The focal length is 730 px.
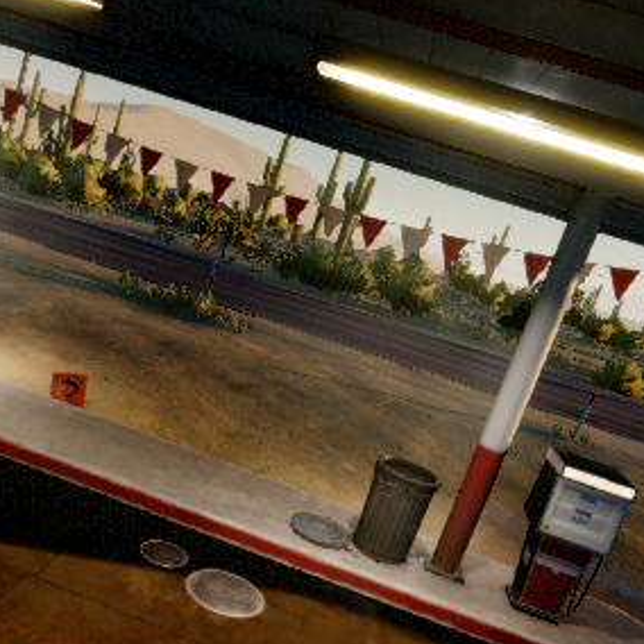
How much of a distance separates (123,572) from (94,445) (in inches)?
81.4

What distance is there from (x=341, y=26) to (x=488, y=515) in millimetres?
7185

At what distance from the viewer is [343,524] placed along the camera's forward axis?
7586 millimetres

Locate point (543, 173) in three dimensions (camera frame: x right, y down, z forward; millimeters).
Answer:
(1931, -1287, 6727)

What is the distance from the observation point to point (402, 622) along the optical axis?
640 centimetres

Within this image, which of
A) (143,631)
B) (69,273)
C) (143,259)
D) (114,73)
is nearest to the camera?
(143,631)

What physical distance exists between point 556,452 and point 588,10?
15.8ft

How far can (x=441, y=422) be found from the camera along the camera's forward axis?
13.5 meters

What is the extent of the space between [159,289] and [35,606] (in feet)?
40.4

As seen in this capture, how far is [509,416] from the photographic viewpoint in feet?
22.9

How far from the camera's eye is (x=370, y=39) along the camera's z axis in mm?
4860

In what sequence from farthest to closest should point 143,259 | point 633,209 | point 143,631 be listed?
point 143,259 → point 633,209 → point 143,631

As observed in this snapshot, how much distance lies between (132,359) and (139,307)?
13.1ft

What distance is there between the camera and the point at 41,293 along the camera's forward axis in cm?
1353

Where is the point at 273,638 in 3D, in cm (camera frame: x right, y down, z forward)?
(-39, 247, 546)

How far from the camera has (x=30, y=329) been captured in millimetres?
11060

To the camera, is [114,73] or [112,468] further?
[114,73]

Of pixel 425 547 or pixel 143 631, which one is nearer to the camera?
pixel 143 631

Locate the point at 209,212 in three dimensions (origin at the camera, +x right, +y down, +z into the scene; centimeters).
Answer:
(-869, -812, 5512)

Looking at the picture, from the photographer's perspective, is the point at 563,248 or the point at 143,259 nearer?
the point at 563,248

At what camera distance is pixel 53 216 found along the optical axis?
25.8m

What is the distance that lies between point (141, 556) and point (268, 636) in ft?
4.27

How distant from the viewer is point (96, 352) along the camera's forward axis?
11.1 meters
